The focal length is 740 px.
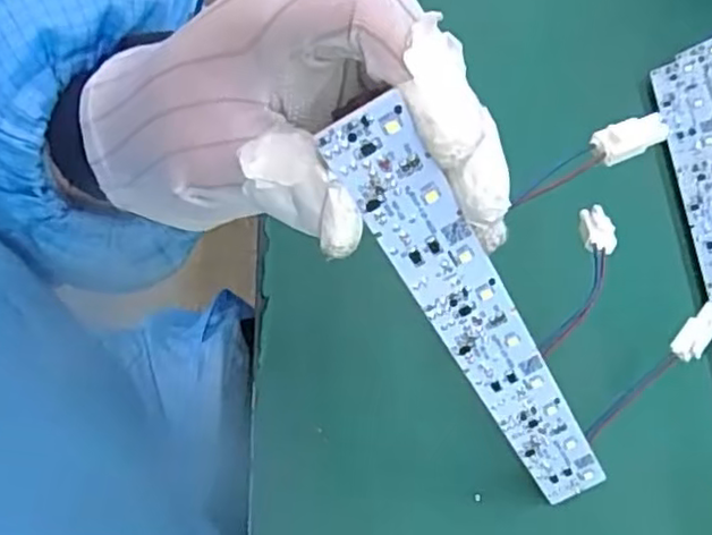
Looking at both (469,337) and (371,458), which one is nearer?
(469,337)

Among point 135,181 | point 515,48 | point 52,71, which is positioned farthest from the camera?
point 515,48

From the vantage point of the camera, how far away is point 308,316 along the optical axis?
0.328 meters

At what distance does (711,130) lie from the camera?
14.62 inches

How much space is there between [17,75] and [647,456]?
0.911ft

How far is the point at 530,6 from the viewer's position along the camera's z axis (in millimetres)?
599

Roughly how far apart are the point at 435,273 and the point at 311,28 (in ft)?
0.245

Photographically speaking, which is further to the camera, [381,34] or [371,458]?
[371,458]

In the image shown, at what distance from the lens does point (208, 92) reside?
0.196 metres

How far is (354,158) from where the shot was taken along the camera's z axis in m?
0.180

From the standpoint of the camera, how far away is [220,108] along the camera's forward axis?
195 millimetres

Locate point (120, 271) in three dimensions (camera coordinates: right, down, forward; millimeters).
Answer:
(-93, 2, 292)

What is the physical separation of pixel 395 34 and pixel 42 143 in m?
0.139

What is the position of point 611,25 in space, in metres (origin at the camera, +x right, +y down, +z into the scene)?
(0.203, -0.192, 0.583)

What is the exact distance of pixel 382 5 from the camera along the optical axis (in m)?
0.171

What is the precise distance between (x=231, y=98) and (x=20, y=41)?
0.283 ft

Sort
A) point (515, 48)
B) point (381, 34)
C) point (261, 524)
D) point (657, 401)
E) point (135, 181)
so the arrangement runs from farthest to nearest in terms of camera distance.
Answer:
point (515, 48)
point (657, 401)
point (261, 524)
point (135, 181)
point (381, 34)

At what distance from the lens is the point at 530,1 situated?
23.43 inches

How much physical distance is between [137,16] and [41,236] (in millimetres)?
87

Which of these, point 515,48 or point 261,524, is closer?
point 261,524

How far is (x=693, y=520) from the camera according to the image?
0.963ft

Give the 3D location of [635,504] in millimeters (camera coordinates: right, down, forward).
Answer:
(112, 95, 294)

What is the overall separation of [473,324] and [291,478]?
11.5cm
